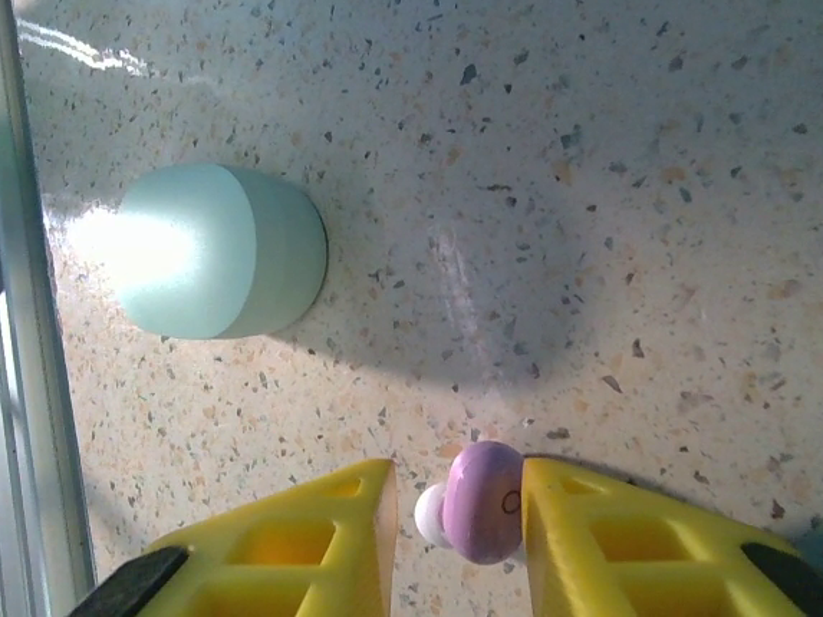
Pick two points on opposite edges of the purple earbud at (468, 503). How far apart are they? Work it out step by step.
Real size ≈ 1.8 cm
Edge pixels: (466, 558), (471, 445)
Size in the image = sqrt((471 - 466)^2 + (558 - 445)^2) = 113 px
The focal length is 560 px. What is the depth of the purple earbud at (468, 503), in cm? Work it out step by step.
Distance from the camera = focal length * real size / size in the image = 560 * 1.8 / 113 = 8.9 cm
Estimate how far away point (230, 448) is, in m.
0.155
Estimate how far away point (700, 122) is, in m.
0.091
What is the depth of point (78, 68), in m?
0.208
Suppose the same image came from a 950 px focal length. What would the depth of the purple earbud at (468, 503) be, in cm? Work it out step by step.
Distance from the camera = focal length * real size / size in the image = 950 * 1.8 / 113 = 15.1 cm
